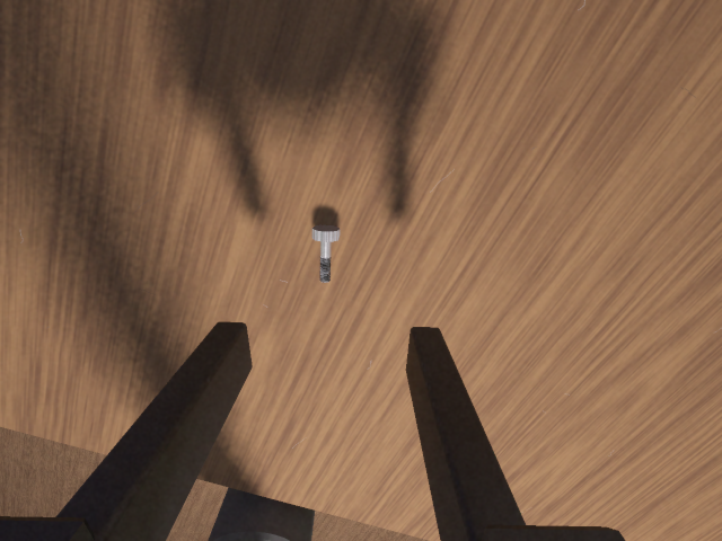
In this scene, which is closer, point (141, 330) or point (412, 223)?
point (412, 223)

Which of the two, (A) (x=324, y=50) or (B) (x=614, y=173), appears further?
(B) (x=614, y=173)

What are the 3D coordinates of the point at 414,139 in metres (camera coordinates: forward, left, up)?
(0.141, -0.026, 0.064)

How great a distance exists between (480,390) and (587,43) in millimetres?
199

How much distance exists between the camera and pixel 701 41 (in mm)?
128

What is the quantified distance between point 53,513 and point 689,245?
2.647 m

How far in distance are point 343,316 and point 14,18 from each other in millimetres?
199

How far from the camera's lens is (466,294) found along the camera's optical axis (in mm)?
174

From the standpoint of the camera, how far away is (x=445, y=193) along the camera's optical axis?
0.151 metres

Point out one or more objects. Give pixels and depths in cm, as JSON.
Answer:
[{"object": "bolt", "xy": [326, 239], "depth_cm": 14.5}]

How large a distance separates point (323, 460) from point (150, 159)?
0.232 metres

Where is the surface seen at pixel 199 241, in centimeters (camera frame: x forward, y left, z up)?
(16.0, 8.9, 1.6)

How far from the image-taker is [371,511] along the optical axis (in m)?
0.252

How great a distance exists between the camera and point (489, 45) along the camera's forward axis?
128mm

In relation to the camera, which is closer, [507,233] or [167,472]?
[167,472]

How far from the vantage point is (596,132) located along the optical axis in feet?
0.463

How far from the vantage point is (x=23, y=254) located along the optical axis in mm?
161

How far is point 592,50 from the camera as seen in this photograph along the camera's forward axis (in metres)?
0.129
